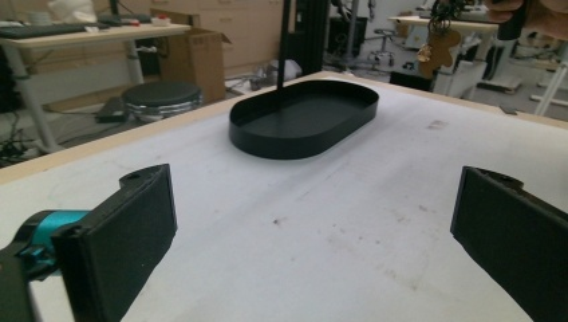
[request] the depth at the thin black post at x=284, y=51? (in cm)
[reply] I'd estimate 45.8 cm.
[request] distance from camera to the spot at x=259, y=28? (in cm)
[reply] It's roughly 308.4 cm from the lens.
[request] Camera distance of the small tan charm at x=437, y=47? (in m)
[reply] The small tan charm at x=437, y=47 sits about 0.335 m away.
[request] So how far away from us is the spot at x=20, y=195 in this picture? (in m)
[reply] Depth: 0.282 m.
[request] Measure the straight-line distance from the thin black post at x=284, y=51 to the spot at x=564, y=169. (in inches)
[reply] Best guess: 16.0 in.
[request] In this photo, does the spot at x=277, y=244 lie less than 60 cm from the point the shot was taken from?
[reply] Yes.
